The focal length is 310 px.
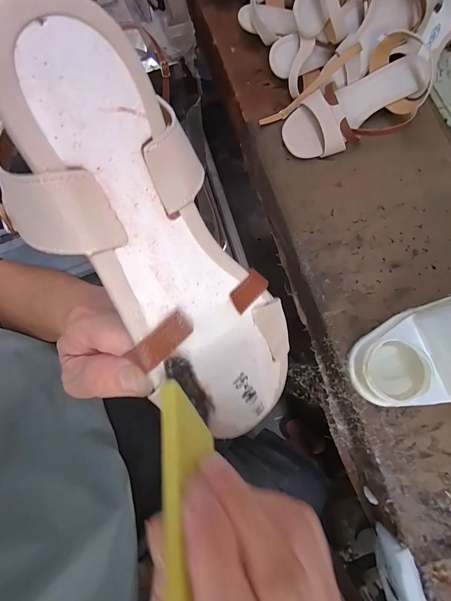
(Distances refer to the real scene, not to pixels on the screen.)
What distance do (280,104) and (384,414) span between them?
462mm

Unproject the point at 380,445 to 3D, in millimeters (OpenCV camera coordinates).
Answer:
(181, 168, 370)

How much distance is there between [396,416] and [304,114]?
0.42 m

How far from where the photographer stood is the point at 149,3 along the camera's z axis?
469 mm

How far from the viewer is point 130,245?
0.13 metres

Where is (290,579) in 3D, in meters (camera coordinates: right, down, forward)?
(0.021, 0.089, 0.105)

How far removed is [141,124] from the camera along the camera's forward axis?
119 millimetres

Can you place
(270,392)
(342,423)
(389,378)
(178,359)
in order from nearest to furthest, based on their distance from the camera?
(178,359) < (270,392) < (389,378) < (342,423)

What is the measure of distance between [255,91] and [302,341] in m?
0.79

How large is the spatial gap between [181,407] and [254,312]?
6.0 cm

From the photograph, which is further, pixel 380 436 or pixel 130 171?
pixel 380 436

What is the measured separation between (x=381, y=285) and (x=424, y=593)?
0.34m

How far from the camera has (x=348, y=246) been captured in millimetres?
420

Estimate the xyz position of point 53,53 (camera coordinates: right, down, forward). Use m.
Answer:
(-0.056, -0.080, 0.096)

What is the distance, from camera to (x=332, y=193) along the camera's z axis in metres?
0.43

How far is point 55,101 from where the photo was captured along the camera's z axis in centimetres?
10.1

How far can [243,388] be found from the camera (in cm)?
18.7

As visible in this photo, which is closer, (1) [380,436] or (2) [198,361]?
(2) [198,361]

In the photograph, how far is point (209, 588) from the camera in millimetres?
101

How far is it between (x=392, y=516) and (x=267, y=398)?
0.28 m

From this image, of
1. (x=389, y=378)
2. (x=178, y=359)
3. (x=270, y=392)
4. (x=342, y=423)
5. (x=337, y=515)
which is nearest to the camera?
(x=178, y=359)

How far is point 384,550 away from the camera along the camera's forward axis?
0.38 meters

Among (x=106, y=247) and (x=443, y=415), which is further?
(x=443, y=415)
